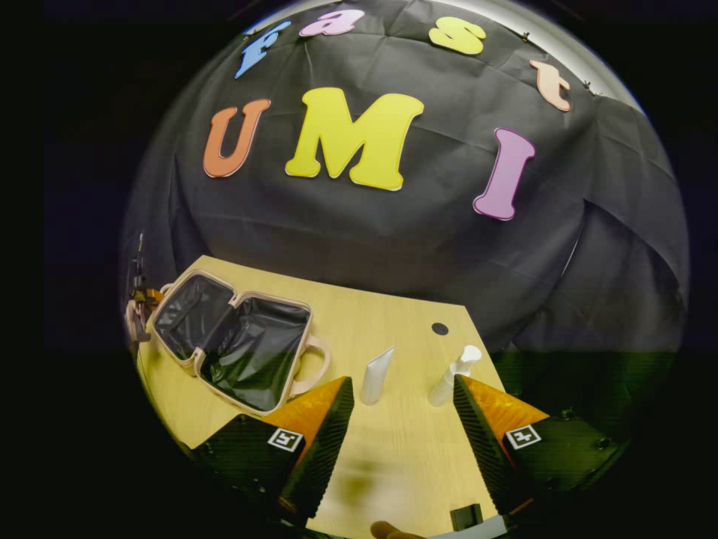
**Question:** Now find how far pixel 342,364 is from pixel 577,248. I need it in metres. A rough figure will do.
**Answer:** 0.96 m.

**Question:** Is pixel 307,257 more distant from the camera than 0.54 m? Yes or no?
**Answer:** Yes.

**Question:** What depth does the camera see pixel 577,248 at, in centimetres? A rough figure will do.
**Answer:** 68 cm.

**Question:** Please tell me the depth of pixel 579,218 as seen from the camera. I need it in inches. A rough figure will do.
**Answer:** 24 in.

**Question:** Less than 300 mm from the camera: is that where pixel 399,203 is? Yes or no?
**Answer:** No.

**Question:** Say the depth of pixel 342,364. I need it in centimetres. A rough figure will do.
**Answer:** 51 cm.

